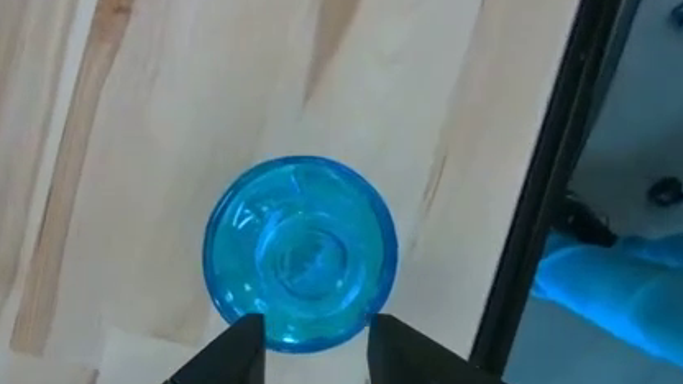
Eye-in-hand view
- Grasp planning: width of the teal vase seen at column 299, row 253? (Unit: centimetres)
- about 6.7 cm
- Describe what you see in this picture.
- A round, translucent blue glass or plastic container sits on a light wooden surface near the tips of your dark gripper, with a black edge and a bright blue object beyond it on the right.
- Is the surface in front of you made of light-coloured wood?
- Yes, it looks like light wood.
